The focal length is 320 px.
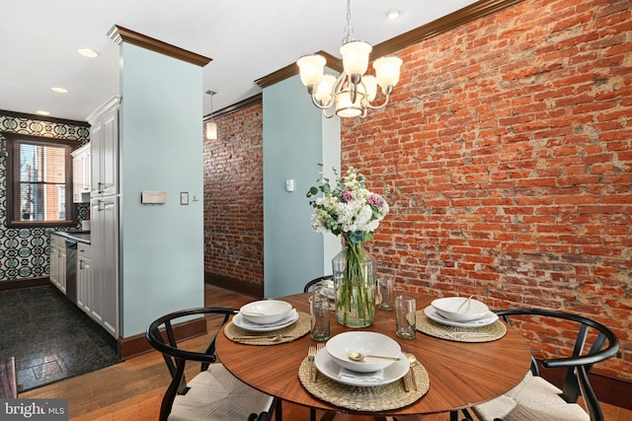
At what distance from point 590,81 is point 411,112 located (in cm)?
123

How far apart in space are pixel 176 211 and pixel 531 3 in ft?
10.8

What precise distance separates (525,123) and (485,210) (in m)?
0.67

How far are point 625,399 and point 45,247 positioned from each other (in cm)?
714

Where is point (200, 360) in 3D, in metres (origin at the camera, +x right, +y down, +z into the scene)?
(-0.41, 0.53, 1.15)

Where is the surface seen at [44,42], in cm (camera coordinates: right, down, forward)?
(-248, -153, 297)

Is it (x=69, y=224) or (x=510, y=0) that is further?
(x=69, y=224)

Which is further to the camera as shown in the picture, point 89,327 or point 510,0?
point 89,327

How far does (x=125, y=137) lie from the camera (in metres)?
2.75

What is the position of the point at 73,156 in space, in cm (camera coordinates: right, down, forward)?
(-407, -91, 545)

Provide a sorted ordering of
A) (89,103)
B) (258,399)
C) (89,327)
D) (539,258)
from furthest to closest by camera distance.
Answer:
(89,103), (89,327), (539,258), (258,399)

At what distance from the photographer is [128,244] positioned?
277cm

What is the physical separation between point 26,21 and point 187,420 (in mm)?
3303

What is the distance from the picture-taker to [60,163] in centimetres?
549

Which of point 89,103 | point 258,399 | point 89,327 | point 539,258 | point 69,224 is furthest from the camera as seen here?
point 69,224

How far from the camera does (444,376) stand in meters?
0.97

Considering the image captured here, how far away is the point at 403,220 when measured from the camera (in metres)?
2.99

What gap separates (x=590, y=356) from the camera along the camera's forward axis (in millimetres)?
1159

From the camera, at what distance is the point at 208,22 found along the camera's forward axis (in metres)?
2.67

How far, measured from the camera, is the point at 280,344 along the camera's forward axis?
1.20 m

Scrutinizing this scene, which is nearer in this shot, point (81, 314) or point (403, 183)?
point (403, 183)

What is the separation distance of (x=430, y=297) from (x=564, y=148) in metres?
1.39

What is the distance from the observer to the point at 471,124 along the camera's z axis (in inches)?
101
